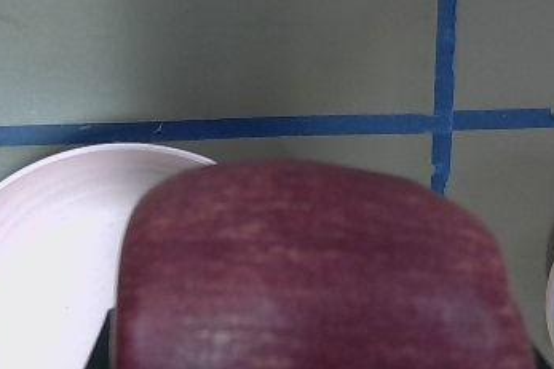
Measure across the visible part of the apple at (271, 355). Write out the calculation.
Real size ≈ 6.8 cm
Edge pixels: (114, 355), (532, 355)
Size in the image = 532 - 114 = 418 px
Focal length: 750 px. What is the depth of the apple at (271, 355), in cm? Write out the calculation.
Depth = focal length × real size / size in the image = 750 × 6.8 / 418 = 12.2 cm
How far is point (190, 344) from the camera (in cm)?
11.7
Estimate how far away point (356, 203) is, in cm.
13.3
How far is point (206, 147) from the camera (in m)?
0.369
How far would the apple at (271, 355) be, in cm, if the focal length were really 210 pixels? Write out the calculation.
Depth = focal length × real size / size in the image = 210 × 6.8 / 418 = 3.4 cm
